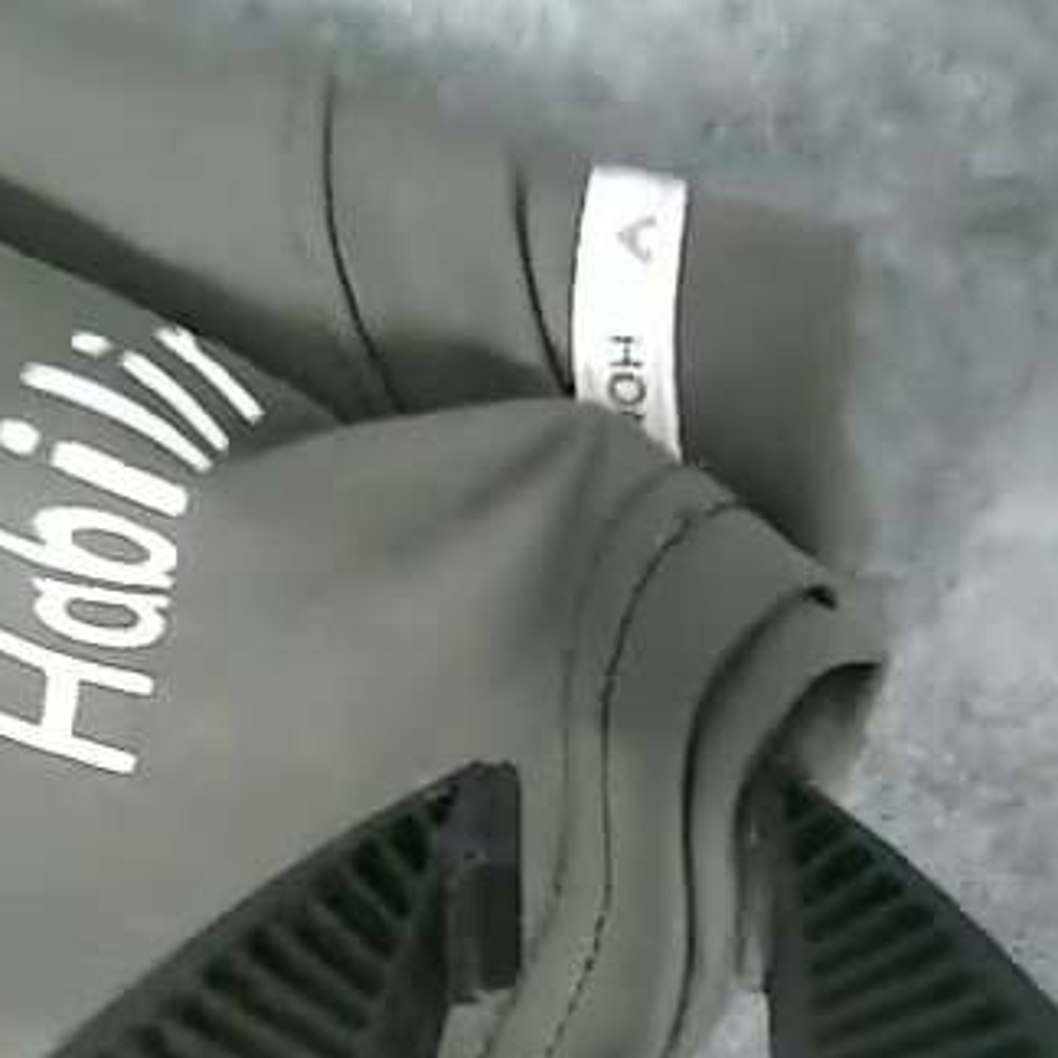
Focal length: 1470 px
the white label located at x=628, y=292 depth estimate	5.9 inches
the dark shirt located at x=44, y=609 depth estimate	5.8 inches
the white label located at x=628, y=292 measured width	0.4 inches
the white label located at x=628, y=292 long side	1.0 inches
